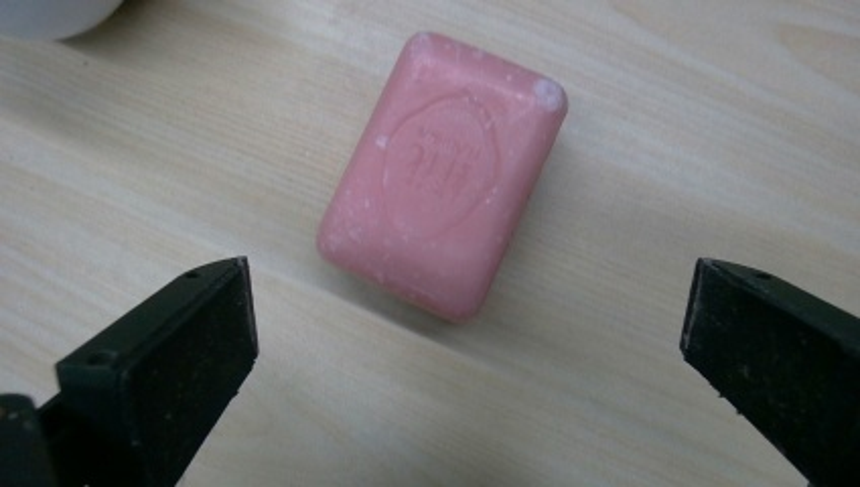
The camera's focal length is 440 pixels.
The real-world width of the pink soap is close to 2.0 in.
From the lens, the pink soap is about 5.0 in away.
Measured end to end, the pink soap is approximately 2.9 in.
